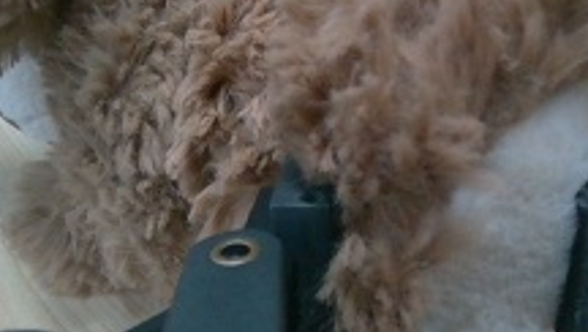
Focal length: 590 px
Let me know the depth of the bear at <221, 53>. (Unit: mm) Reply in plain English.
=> From where the picture was taken, the bear at <221, 53> is about 111mm away.
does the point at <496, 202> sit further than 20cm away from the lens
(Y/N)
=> N
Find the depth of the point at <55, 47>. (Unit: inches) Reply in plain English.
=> The point at <55, 47> appears at a camera distance of 6.8in.
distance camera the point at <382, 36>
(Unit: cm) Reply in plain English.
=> The point at <382, 36> is at a depth of 7.7cm.
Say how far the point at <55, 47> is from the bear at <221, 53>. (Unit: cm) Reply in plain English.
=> In the real scene, the point at <55, 47> and the bear at <221, 53> are separated by 8.2cm, point to point.
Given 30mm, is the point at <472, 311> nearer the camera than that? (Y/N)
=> N
